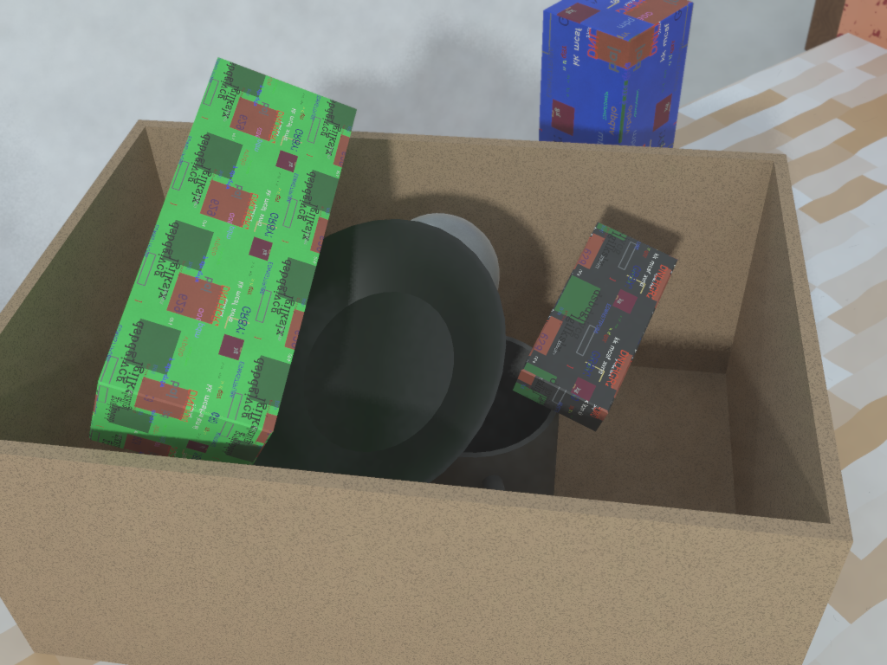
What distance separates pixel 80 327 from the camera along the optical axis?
1.770 feet

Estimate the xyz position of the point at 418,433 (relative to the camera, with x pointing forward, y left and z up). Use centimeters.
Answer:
(47.6, 1.2, -4.8)

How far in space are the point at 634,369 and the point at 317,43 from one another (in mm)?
574

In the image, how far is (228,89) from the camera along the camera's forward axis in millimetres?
477

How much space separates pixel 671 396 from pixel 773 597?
0.857 ft

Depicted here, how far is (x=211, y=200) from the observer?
0.45m

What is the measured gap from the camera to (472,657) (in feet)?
1.53

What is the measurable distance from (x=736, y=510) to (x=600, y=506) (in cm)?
22.8

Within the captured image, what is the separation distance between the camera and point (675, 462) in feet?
2.00

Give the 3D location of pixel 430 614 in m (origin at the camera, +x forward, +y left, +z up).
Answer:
(0.445, 0.006, -0.126)

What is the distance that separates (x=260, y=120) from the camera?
0.48m

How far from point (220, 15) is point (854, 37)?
2.080 feet

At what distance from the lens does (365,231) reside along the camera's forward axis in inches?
20.22

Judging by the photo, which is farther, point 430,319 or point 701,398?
point 701,398

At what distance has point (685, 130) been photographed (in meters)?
0.89

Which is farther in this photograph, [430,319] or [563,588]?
[430,319]

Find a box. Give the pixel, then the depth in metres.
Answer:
(225, 274), 0.433 metres

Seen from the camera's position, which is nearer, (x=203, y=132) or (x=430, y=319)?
(x=203, y=132)
